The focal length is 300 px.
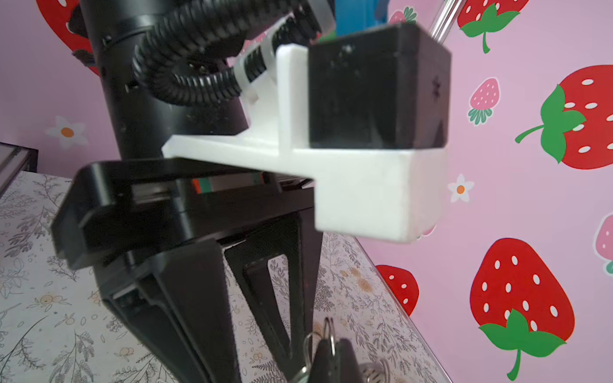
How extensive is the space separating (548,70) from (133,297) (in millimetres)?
707

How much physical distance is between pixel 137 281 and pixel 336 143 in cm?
8.1

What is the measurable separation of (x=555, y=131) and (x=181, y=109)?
0.625 meters

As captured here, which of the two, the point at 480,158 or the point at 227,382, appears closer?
the point at 227,382

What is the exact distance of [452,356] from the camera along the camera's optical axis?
0.577m

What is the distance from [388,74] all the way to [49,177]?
696mm

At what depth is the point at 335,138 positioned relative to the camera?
2.70 inches

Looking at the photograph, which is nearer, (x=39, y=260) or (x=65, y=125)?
(x=39, y=260)

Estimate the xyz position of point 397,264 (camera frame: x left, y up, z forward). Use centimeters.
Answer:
(-23.6, -17.7, 74.3)

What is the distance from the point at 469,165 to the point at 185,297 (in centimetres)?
66.3

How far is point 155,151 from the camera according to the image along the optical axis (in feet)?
0.389

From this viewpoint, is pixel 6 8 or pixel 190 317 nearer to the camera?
pixel 190 317

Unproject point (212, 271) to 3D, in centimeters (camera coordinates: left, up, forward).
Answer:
(3.1, -2.5, 10.5)

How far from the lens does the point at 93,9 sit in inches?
5.11

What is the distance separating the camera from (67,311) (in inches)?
15.51

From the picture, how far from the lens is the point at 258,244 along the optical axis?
15.5 centimetres

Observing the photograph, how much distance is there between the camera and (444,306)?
0.612 m

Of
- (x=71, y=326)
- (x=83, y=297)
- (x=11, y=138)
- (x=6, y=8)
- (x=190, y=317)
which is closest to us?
(x=190, y=317)

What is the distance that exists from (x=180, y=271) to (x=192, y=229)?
0.013 m

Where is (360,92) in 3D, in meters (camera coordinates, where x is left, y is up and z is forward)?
(-0.012, 0.020, 0.063)

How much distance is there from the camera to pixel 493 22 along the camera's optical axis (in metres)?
0.629

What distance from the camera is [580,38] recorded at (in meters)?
0.481

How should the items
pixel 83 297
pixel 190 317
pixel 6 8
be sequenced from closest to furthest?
pixel 190 317 < pixel 83 297 < pixel 6 8
